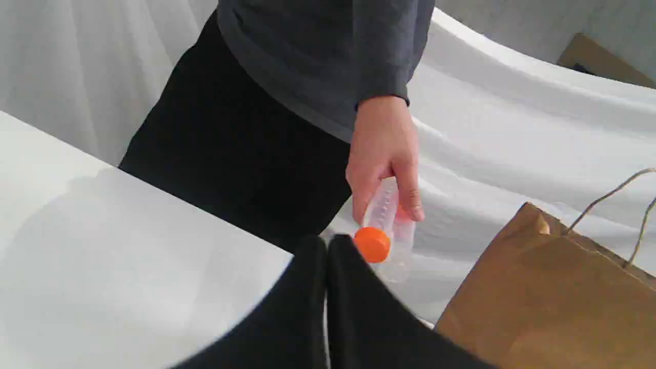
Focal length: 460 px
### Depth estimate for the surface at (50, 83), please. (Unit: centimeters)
113.0 cm.

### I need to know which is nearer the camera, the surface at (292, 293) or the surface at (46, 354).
The surface at (292, 293).

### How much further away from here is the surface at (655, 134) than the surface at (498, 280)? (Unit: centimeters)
85.4 cm.

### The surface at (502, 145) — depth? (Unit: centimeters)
121.8 cm.

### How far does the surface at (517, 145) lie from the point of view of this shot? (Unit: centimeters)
122.5 cm.

